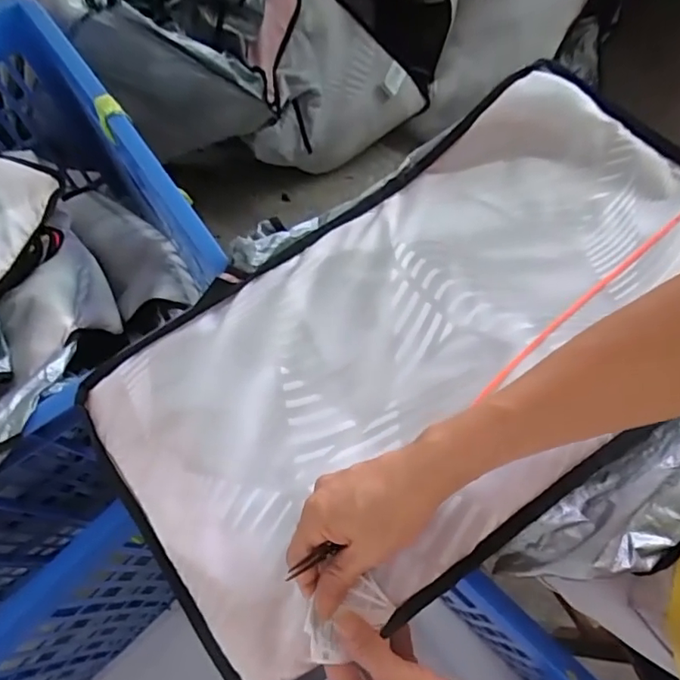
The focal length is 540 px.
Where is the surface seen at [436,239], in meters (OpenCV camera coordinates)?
(0.095, -0.095, 0.544)

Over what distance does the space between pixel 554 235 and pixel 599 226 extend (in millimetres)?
41

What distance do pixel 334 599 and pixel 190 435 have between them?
0.637 feet

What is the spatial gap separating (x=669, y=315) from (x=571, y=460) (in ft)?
0.430

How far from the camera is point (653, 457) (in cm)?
39.4

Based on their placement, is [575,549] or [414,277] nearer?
[575,549]

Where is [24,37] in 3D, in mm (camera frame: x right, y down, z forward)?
(-479, -452, 870)

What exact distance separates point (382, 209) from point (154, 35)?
21.10 inches

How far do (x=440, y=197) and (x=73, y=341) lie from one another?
468 millimetres

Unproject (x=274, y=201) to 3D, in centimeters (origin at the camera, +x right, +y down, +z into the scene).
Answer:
(-16.4, -33.6, 138.9)

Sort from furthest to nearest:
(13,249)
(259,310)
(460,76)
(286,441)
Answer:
(460,76) → (13,249) → (259,310) → (286,441)

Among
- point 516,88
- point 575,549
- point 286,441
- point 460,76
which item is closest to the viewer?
point 575,549

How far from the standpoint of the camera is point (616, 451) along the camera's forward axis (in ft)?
1.316

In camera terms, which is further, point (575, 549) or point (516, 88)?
point (516, 88)

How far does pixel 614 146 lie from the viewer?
55.1 cm

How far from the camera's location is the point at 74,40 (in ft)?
2.808

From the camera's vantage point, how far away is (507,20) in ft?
4.349

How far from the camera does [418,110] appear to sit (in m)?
1.336

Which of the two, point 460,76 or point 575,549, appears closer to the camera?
point 575,549

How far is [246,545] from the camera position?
42.2 centimetres

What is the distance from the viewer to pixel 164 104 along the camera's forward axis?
1.006 meters

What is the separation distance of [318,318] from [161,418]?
6.81 inches

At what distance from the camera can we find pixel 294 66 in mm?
1149
